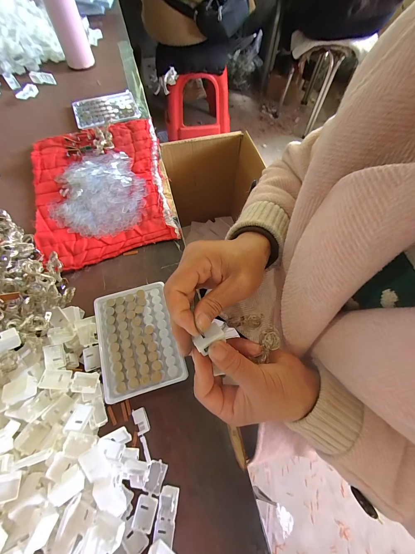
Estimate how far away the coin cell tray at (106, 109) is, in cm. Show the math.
Edge pixels: (74, 117), (136, 103)
Real size: about 13.8 cm
Size in pixels = sqrt((136 - 74)^2 + (117 - 103)^2) = 64 px
Focal length: about 240 px
Depth = focal length * real size / size in pixels = 240 * 13.8 / 64 = 51.8 cm
